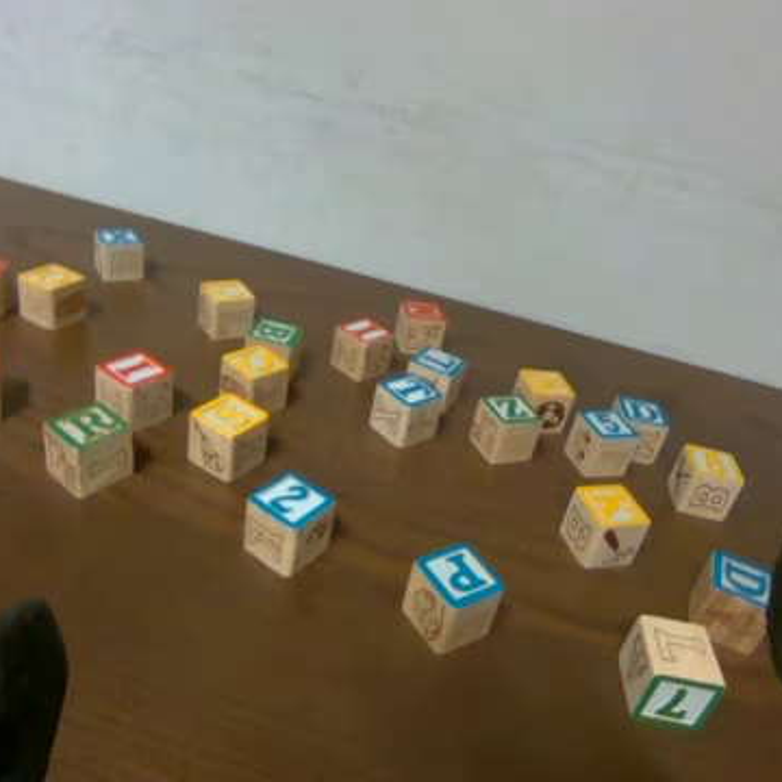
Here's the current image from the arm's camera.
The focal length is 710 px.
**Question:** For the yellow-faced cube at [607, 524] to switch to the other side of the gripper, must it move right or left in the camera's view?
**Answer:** left

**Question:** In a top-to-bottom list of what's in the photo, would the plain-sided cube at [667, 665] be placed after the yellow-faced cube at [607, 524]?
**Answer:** yes

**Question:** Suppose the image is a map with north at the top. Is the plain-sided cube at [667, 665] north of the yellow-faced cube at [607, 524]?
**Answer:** no

